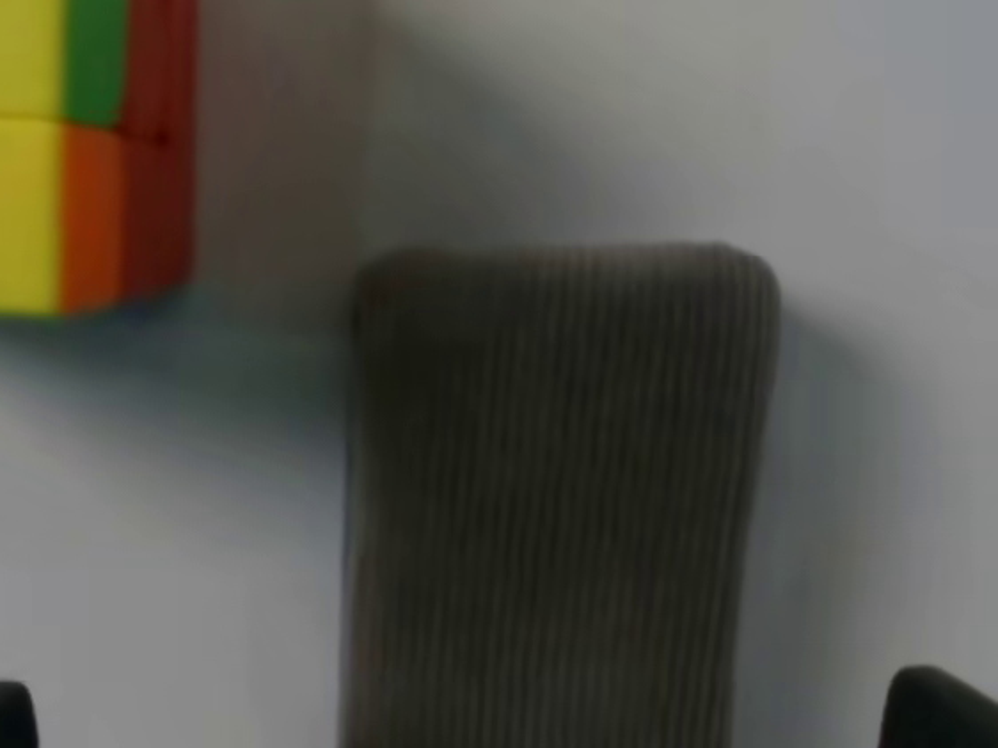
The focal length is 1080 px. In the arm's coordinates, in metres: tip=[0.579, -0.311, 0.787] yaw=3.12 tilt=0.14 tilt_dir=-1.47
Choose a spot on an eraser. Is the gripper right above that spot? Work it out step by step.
Eraser: at (554, 535)
Spot straight below the gripper: (445, 557)
Gap right in the image ≈ 0.016 m
Gap up in the image ≈ 0.003 m
Image right, in the arm's axes = (cos(yaw), sin(yaw)) = (cos(3.12), sin(3.12)) = (-1.000, 0.022)
Image up, in the arm's axes = (-sin(yaw), cos(yaw)) = (-0.022, -1.000)
Move = gap right * image right + gap up * image up = 0.016 * (-1.000, 0.022) + 0.003 * (-0.022, -1.000) = (-0.016, -0.003) m
Goal = tip + move = (0.579, -0.311) + (-0.016, -0.003) = (0.563, -0.314) m
Length of the move = sqrt((-0.016)^2 + (-0.003)^2) = 0.016 m
Lined up (within 0.02 m)? 0.016 < 0.02, so yes
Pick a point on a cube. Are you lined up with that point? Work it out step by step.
Cube: at (23, 150)
Spot straight below the gripper: (445, 557)
Gap right in the image ≈ -0.045 m
Gap up in the image ≈ 0.058 m
Image right, in the arm's axes = (cos(yaw), sin(yaw)) = (cos(3.12), sin(3.12)) = (-1.000, 0.022)
Image up, in the arm's axes = (-sin(yaw), cos(yaw)) = (-0.022, -1.000)
Move = gap right * image right + gap up * image up = -0.045 * (-1.000, 0.022) + 0.058 * (-0.022, -1.000) = (0.044, -0.059) m
Goal = tip + move = (0.579, -0.311) + (0.044, -0.059) = (0.623, -0.370) m
Length of the move = sqrt(0.044^2 + (-0.059)^2) = 0.074 m
Lined up (within 0.02 m)? 0.074 >= 0.02, so no
